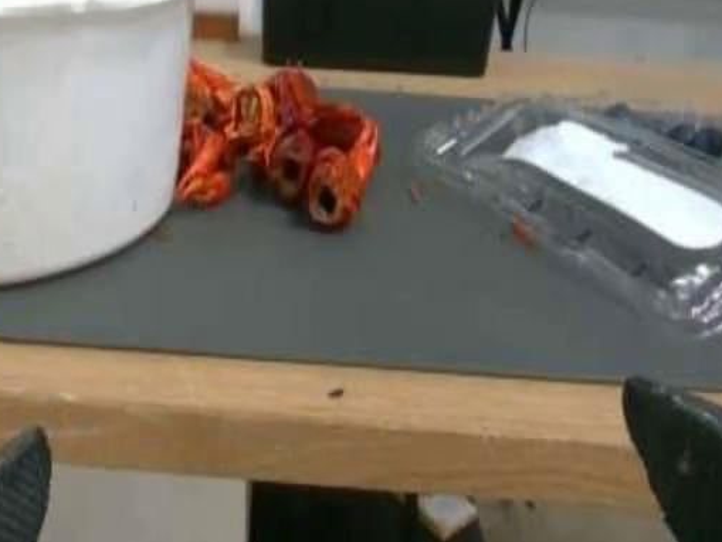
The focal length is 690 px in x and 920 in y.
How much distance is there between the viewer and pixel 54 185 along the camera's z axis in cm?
27.0

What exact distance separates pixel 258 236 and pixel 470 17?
0.44m

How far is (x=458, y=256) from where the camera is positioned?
349mm

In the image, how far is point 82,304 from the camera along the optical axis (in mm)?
273

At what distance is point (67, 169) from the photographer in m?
0.27

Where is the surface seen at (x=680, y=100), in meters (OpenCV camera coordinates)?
(0.312, -0.124, 0.745)

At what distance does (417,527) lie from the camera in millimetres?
1292

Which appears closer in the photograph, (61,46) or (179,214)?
(61,46)

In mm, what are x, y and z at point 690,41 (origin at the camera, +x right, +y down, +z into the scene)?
(1323, -688, 3081)

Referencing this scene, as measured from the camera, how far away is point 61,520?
103.9cm

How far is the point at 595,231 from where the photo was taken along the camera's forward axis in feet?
1.16

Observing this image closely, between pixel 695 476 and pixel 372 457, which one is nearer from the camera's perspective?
pixel 695 476

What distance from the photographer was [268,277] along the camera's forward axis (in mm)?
310

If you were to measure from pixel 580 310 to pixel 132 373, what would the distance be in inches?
7.59

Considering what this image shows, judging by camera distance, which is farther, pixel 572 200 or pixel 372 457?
pixel 572 200

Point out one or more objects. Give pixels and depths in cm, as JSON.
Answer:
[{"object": "lid", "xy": [616, 205], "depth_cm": 36.0}]

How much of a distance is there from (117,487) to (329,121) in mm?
765

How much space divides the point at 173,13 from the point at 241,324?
0.10 m
